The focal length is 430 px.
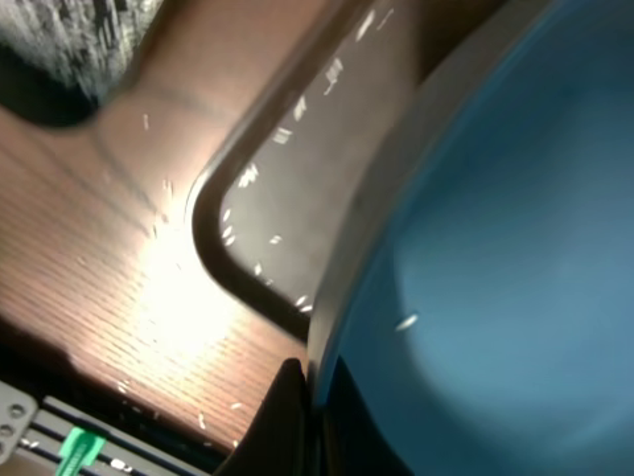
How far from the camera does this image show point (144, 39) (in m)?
0.206

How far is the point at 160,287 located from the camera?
0.841 feet

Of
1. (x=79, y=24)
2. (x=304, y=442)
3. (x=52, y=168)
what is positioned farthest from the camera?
(x=52, y=168)

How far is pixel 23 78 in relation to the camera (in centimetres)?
21.2

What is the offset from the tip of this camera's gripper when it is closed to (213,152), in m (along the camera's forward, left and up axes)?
(0.131, 0.052, 0.080)

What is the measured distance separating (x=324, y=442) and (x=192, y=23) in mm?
203

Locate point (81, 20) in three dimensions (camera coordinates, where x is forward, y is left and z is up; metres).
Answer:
(0.202, 0.114, 0.105)

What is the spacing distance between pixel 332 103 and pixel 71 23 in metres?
0.132

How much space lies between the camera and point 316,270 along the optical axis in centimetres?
25.1

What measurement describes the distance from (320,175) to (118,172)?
110 millimetres

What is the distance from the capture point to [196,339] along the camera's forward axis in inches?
10.65

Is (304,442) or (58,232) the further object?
(58,232)

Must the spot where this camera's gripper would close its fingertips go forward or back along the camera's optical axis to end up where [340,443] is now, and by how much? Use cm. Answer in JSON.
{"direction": "back", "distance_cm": 3.6}

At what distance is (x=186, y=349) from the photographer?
0.273 m

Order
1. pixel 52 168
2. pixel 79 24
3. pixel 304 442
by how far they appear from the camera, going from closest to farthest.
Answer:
1. pixel 304 442
2. pixel 79 24
3. pixel 52 168

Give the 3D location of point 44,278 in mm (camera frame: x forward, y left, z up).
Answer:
(254, 166, -24)

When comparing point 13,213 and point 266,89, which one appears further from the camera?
point 13,213

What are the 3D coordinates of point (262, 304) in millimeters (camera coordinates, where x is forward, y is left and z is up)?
(260, 33, -40)

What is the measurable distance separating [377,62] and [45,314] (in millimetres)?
247

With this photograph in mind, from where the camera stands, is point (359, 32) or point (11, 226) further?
point (11, 226)

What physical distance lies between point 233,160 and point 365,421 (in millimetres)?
183

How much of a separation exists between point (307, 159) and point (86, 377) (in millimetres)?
209

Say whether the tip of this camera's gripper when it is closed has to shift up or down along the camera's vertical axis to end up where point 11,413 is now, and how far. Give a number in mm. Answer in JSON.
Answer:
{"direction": "down", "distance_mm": 76}

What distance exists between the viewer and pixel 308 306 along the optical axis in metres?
0.259

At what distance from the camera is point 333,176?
23.1cm

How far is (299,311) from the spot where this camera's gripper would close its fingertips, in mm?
167

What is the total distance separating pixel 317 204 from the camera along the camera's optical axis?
23.7 centimetres
